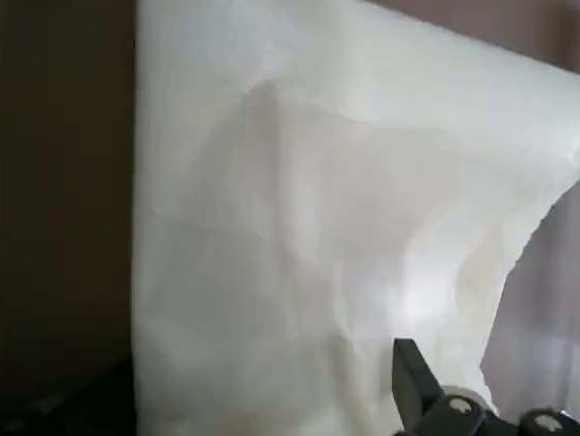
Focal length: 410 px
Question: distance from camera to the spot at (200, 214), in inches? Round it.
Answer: 5 in

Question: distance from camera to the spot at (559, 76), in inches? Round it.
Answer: 11 in

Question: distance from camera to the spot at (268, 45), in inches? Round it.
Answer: 5 in

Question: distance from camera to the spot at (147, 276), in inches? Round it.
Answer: 5 in

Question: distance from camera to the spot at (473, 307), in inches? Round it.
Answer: 11 in

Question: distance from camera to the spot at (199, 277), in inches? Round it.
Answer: 5 in

